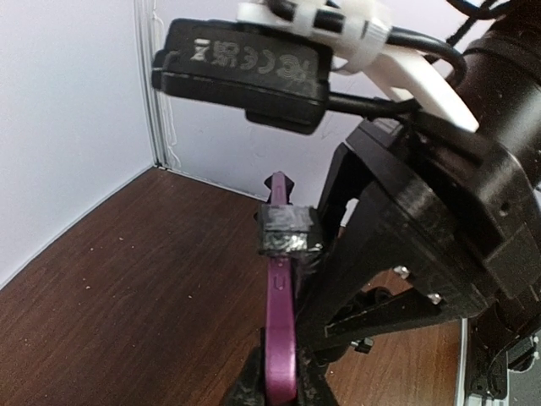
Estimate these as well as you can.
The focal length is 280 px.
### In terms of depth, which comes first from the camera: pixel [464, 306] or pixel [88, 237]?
Going with pixel [464, 306].

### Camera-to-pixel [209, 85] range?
Roughly 6.7 centimetres.

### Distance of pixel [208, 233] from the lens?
Maybe 48.1 centimetres.

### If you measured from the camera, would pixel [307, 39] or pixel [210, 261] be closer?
Pixel [307, 39], by the look of it.

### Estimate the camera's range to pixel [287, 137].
About 53.7 centimetres from the camera.

